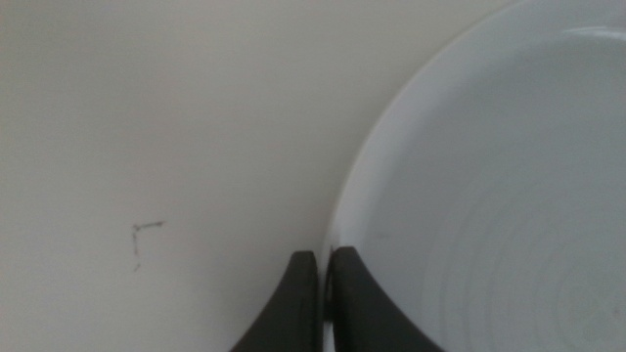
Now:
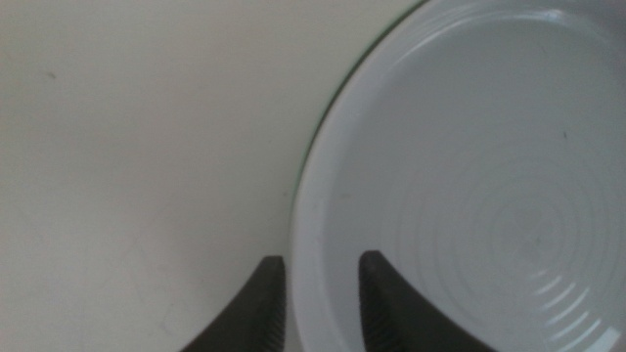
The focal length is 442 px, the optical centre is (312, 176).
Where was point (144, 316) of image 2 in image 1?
out of view
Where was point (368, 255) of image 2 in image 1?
on the gripper
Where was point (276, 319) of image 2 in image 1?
on the gripper
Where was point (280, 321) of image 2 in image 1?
on the gripper
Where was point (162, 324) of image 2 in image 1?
out of view
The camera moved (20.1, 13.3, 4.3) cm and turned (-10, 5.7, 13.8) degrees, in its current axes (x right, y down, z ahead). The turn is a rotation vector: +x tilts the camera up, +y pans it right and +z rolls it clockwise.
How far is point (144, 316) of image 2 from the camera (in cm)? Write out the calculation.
Same point in image 1: out of view, so can't triangulate
Estimated depth ≈ 14.9 cm
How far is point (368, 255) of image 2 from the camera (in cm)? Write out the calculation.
Same point in image 1: it moves with the camera, so can't triangulate
Estimated depth ≈ 11.7 cm
